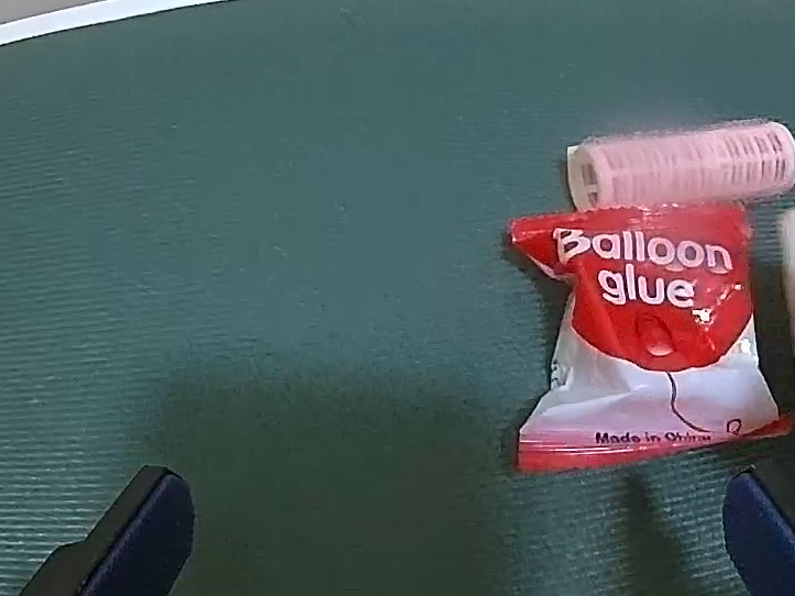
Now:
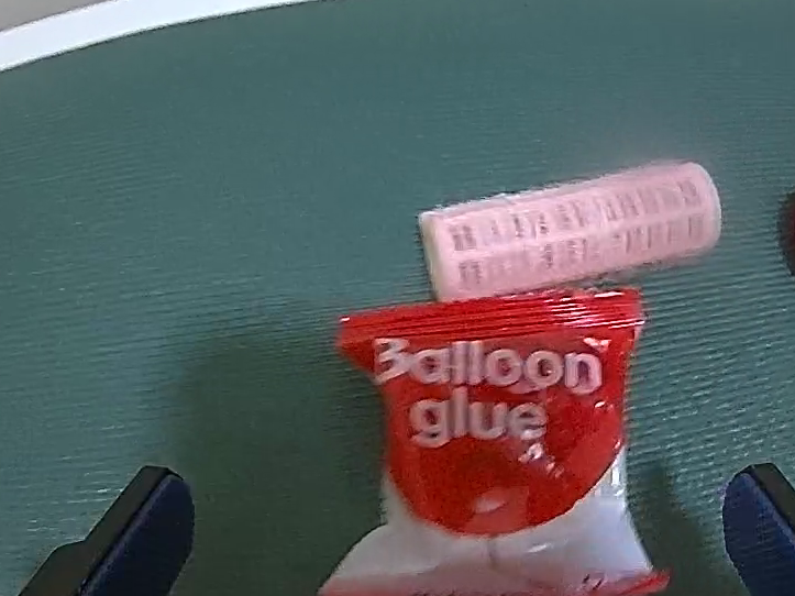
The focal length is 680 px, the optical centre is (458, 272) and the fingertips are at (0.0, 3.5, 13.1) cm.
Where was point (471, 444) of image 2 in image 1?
[642, 306]
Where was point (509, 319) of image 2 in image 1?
[657, 218]
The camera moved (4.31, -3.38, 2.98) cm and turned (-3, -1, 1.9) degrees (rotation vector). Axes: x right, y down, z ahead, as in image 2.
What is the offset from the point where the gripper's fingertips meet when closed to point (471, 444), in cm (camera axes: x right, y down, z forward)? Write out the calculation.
Match in image 1: (642, 306)
Lens distortion: small
With the camera's turn undone = (642, 306) rotated by (3, 1, -1.9) degrees = (655, 264)
Shift in x = 655 - 471 = 184 px
Pixels from centre = 655 - 458 = 197 px
Depth = (focal length * move right - pixels from centre * move ahead) / shift = (680 * 4.31 - 197 * 2.98) / 184 = (2930.8 - 587.06) / 184 = 2343.74 / 184 = 12.7 cm
Right of the camera = (x - centre x) * depth / focal length = (471 - 458) * 12.7 / 680 = 0.2 cm
Down from the camera = (y - centre y) * depth / focal length = (444 - 272) * 12.7 / 680 = 3.2 cm
Offset = (right, down, depth) - fingertips = (0.2, 3.2, 12.7) - (0.0, 3.5, 13.1) = (0.2, -0.3, -0.4) cm
Is that point where the fingertips would close? yes
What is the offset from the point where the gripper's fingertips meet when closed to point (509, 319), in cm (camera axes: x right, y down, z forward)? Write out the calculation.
Match in image 1: (657, 218)
Lens distortion: small
With the camera's turn undone = (657, 218) rotated by (3, 1, -1.9) degrees = (669, 175)
Shift in x = 669 - 509 = 160 px
Pixels from centre = 669 - 458 = 211 px
Depth = (focal length * move right - pixels from centre * move ahead) / shift = (680 * 4.31 - 211 * 2.98) / 160 = (2930.8 - 628.78) / 160 = 2302.02 / 160 = 14.4 cm
Right of the camera = (x - centre x) * depth / focal length = (509 - 458) * 14.4 / 680 = 1.1 cm
Down from the camera = (y - centre y) * depth / focal length = (319 - 272) * 14.4 / 680 = 1.0 cm
Offset = (right, down, depth) - fingertips = (1.1, 1.0, 14.4) - (0.0, 3.5, 13.1) = (1.1, -2.5, 1.3) cm
Is that point where the fingertips would close? no
